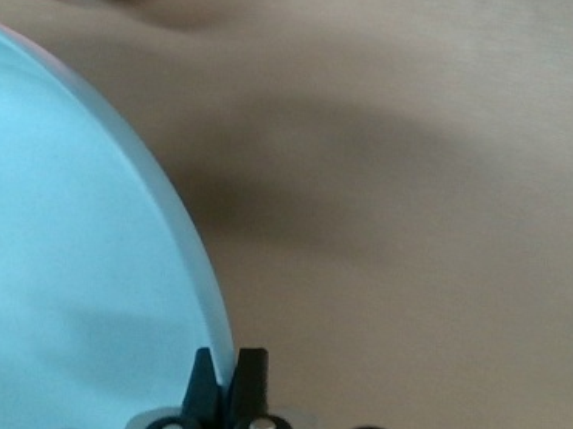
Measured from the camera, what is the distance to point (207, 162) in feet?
1.006

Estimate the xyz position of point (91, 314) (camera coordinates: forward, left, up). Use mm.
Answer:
(171, 55, -28)

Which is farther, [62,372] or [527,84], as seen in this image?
[527,84]

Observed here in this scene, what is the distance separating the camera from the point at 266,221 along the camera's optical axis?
0.309 meters

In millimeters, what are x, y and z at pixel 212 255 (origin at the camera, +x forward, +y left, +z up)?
(319, 39, -21)

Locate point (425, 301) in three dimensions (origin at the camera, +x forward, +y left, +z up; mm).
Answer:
(305, -69, -43)

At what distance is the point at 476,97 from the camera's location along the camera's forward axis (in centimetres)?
27.6

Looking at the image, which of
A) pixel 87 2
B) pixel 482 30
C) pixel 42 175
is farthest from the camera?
pixel 87 2

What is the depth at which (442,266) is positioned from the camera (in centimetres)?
29.9

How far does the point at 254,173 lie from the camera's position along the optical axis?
0.304 meters

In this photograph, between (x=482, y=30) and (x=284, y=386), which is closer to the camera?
(x=482, y=30)

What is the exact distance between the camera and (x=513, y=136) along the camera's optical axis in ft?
0.910

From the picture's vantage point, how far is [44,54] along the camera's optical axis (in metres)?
0.135

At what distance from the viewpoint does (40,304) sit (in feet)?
0.577

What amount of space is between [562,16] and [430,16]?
5.8 cm

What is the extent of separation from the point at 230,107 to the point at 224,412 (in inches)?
7.25

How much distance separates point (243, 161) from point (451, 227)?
0.108 meters

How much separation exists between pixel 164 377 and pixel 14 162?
73mm

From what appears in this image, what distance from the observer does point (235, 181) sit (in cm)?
30.6

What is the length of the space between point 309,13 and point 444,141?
88 millimetres

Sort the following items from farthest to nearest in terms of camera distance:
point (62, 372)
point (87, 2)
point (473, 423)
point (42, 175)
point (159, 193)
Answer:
point (473, 423), point (87, 2), point (62, 372), point (42, 175), point (159, 193)

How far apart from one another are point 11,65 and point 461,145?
0.671 feet
